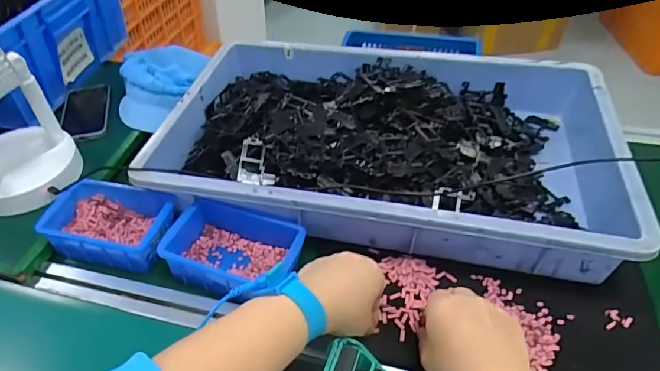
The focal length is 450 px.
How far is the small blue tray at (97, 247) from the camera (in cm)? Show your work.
Opposite edges: (45, 209), (164, 233)
True size: about 15.2 cm
Size in the image = sqrt((164 - 45)^2 + (233 - 209)^2) = 121 px
Distance from the camera = focal length * true size / size in the image = 450 * 15.2 / 121 = 56.5 cm
